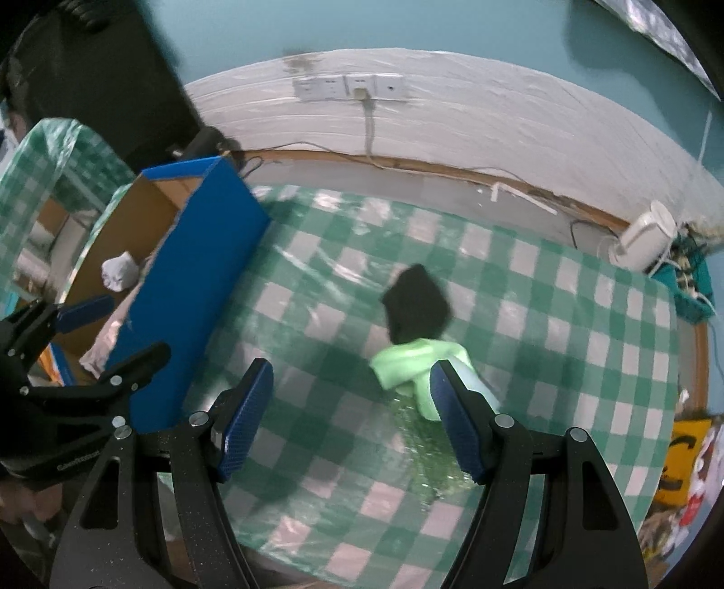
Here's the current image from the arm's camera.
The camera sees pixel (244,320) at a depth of 27.9 cm.
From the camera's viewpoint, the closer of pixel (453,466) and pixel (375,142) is pixel (453,466).
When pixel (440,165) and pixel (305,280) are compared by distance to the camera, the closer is pixel (305,280).
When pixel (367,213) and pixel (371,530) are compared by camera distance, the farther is pixel (367,213).
